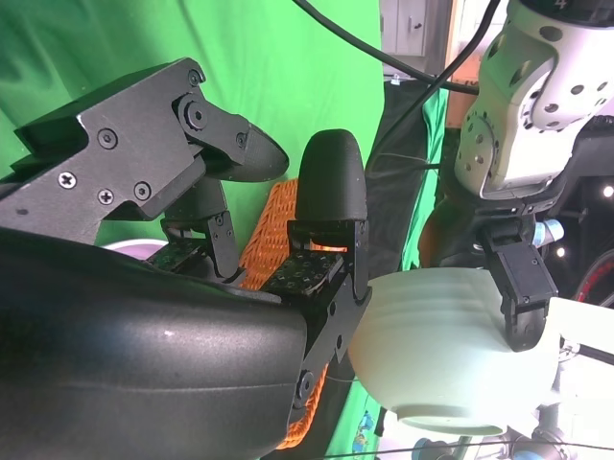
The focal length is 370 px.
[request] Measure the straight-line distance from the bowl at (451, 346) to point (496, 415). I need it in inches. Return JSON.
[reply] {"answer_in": 2.4}
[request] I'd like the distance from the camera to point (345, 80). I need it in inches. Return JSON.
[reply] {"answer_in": 23.3}
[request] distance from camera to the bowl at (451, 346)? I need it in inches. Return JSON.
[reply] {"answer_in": 10.1}
